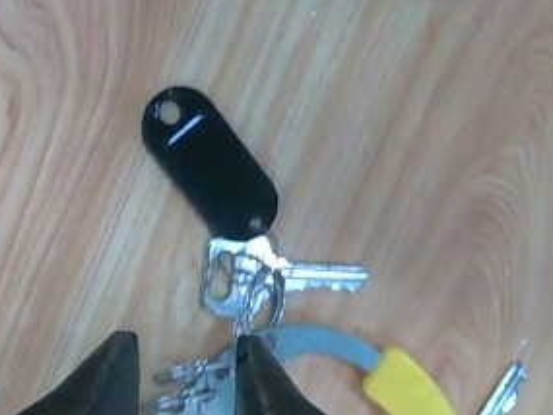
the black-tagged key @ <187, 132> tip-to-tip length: 4.9 cm
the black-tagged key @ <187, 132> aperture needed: 2.1 cm
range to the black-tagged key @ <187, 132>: 20.6 cm
